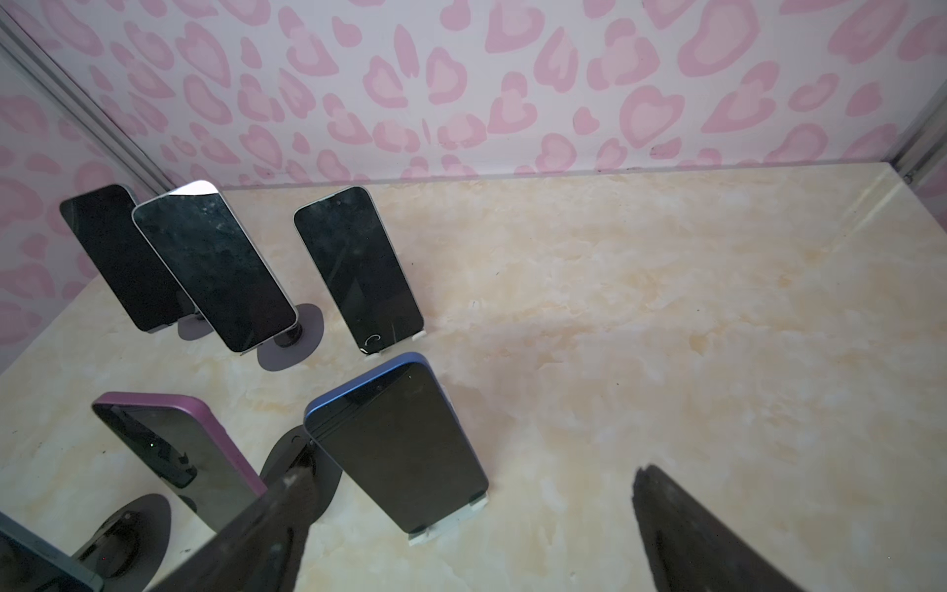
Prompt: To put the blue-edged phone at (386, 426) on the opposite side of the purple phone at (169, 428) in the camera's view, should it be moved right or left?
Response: left

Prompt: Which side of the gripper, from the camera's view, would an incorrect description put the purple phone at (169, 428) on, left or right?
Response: right

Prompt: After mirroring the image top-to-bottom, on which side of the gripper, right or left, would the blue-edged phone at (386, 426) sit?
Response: left

